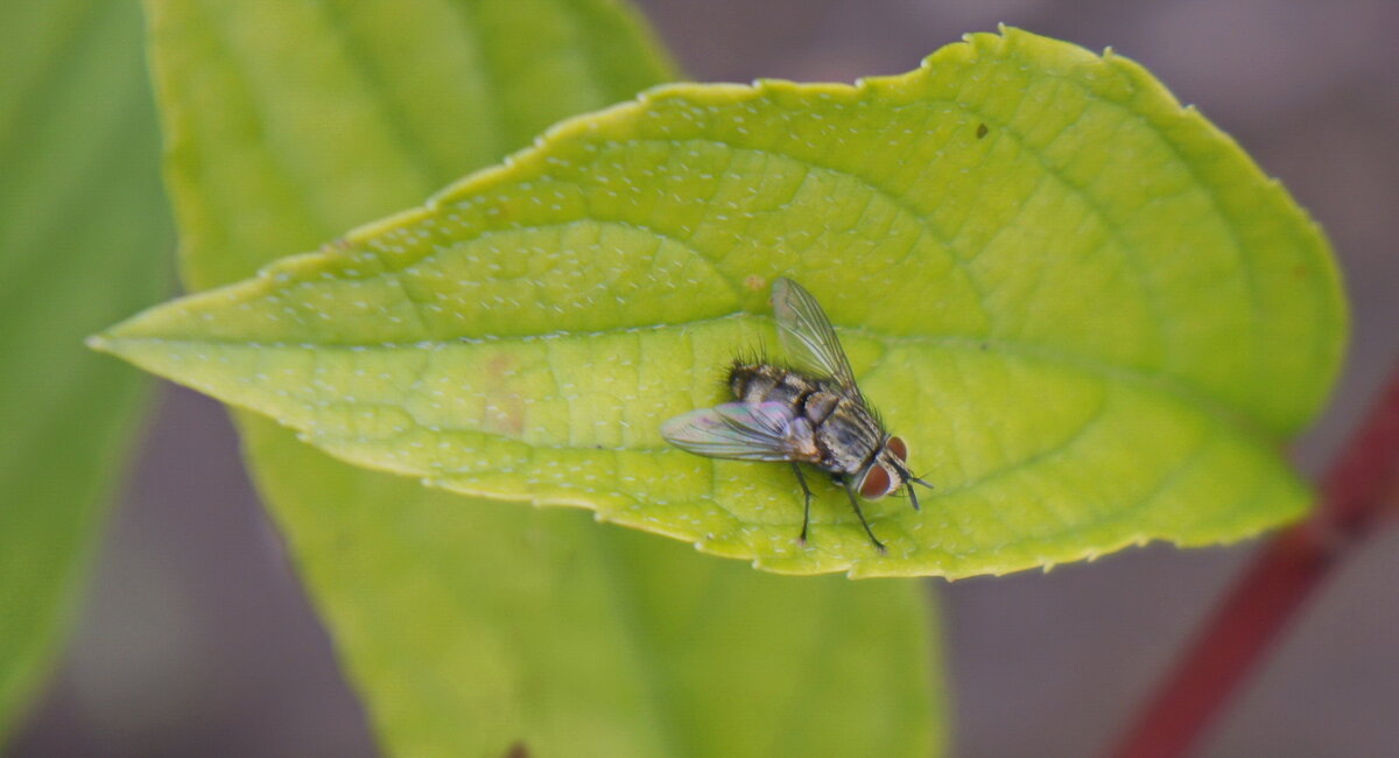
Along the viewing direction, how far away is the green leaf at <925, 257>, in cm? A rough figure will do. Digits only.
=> 7
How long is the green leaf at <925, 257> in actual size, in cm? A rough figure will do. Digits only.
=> 5
